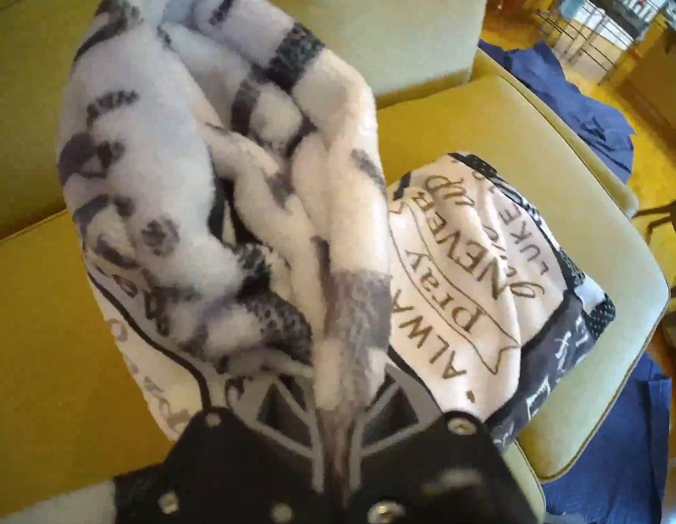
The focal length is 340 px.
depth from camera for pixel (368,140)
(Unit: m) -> around 0.103 m
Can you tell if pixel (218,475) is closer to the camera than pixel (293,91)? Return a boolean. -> true
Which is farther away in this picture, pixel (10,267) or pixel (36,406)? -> pixel (10,267)
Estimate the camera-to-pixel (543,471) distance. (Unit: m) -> around 0.413 m
